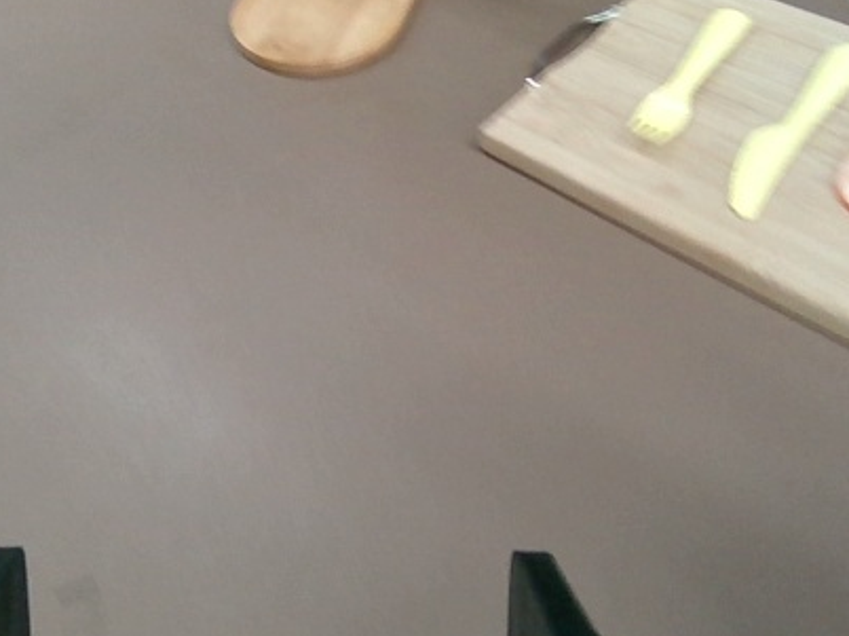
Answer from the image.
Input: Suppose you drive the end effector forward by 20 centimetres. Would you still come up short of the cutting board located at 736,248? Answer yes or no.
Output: yes
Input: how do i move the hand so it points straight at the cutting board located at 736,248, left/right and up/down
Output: right 24 centimetres and up 6 centimetres
